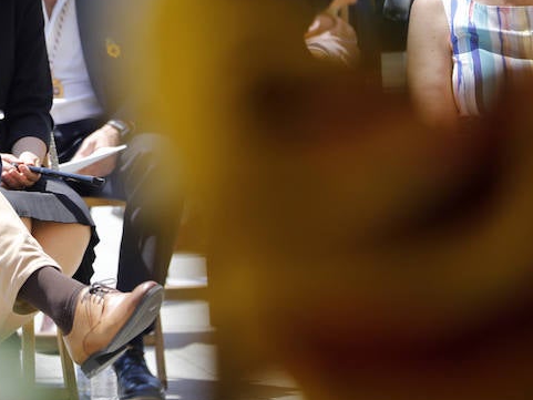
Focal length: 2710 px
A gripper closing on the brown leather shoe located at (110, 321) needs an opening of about 11.7 cm.
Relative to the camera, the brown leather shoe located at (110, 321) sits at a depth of 448.2 cm.
